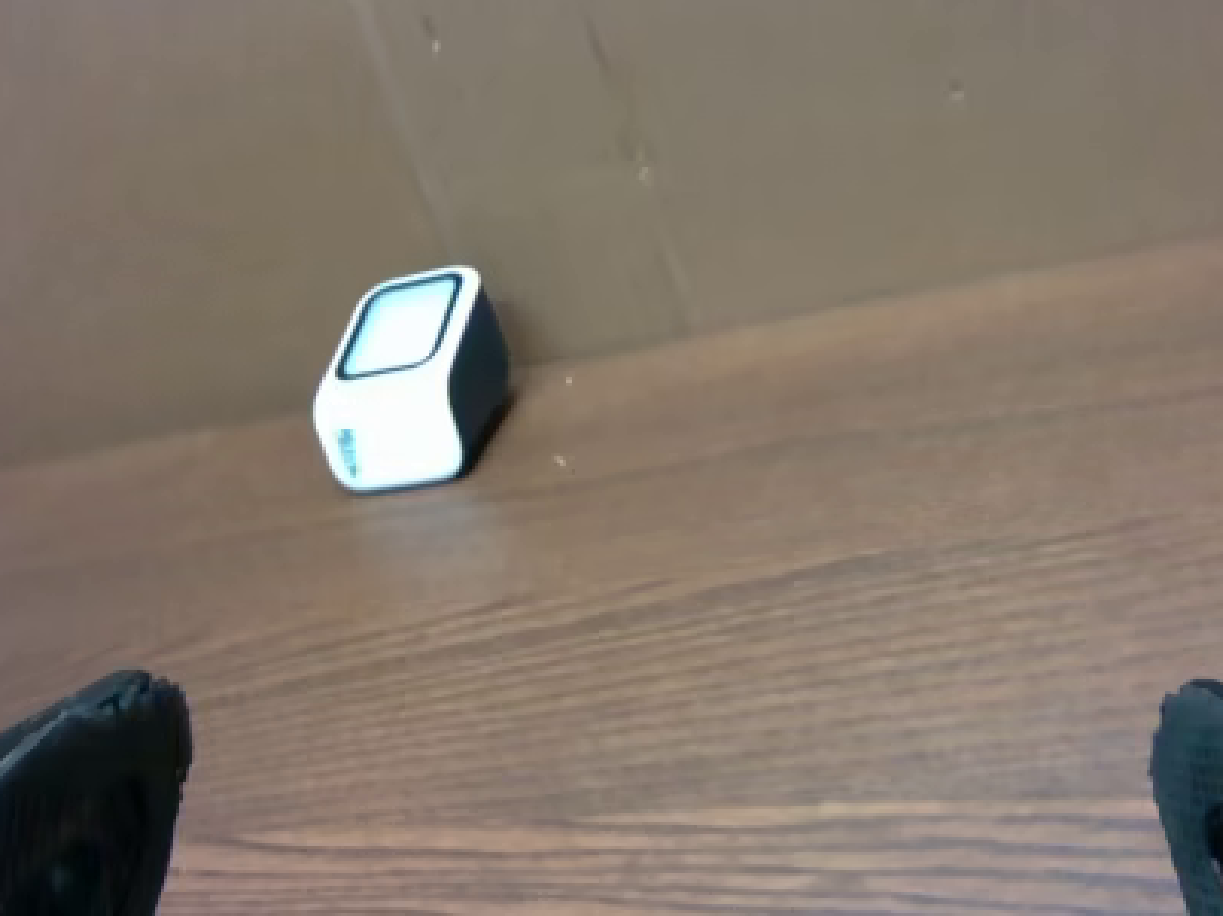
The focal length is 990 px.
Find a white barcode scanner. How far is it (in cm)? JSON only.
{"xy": [409, 403], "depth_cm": 55.5}
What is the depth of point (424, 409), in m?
0.554
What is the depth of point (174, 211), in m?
0.701
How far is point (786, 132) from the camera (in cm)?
59.4
